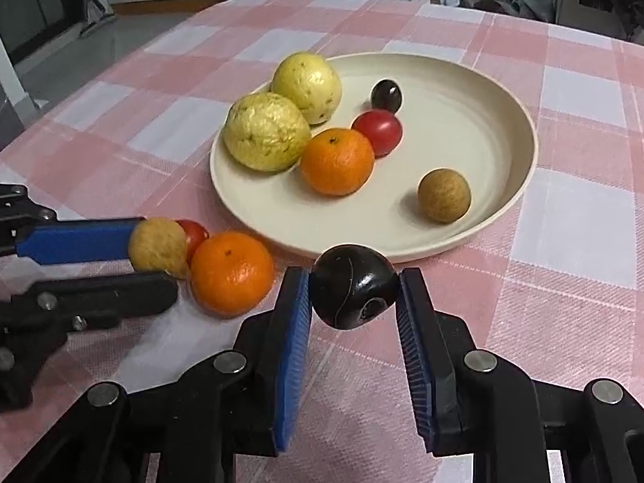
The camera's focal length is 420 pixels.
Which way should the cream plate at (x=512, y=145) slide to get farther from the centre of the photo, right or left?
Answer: Right
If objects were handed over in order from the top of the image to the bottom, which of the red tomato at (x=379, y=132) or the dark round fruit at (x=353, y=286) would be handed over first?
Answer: The red tomato
